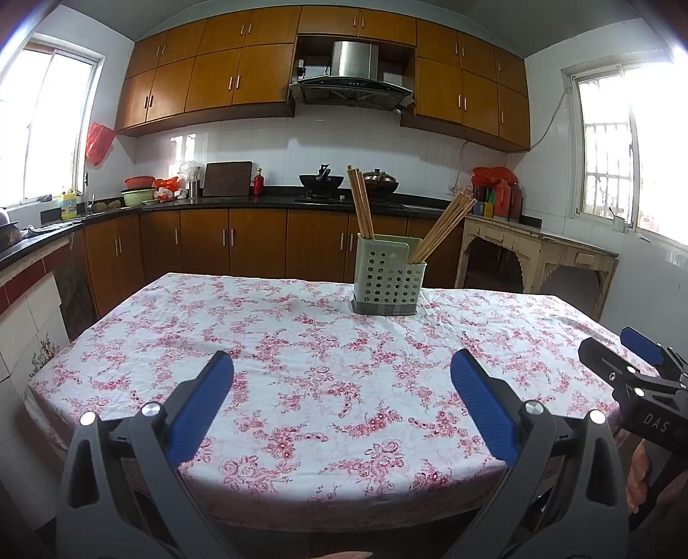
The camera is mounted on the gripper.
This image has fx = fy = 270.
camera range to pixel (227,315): 43.8 centimetres.
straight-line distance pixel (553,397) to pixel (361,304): 37.7 centimetres.
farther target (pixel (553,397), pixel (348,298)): Pixel (348,298).
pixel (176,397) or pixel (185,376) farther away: Pixel (185,376).
